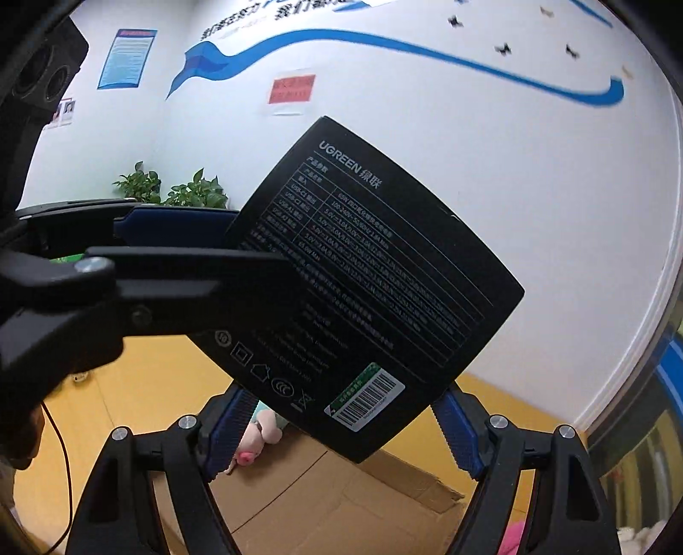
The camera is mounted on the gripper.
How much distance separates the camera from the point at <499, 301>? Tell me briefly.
Roughly 8.7 cm from the viewpoint.
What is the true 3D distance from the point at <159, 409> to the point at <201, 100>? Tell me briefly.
Somewhere around 158.3 cm.
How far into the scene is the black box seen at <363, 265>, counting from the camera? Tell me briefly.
About 8.6 cm.
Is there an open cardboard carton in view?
Yes
